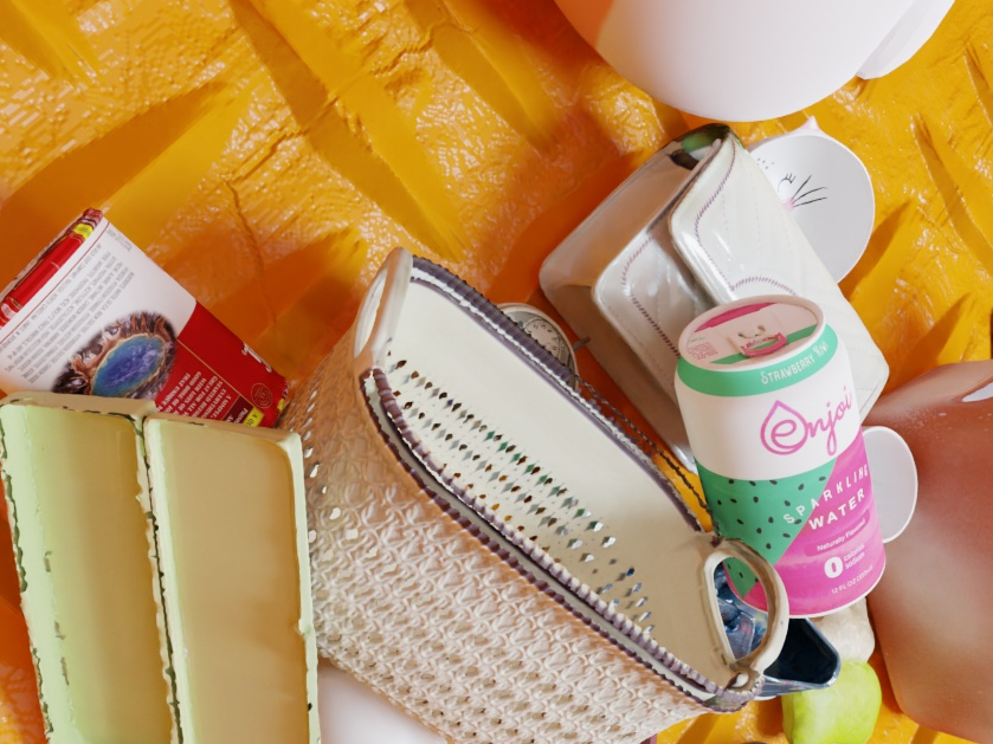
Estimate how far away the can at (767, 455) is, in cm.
58.5
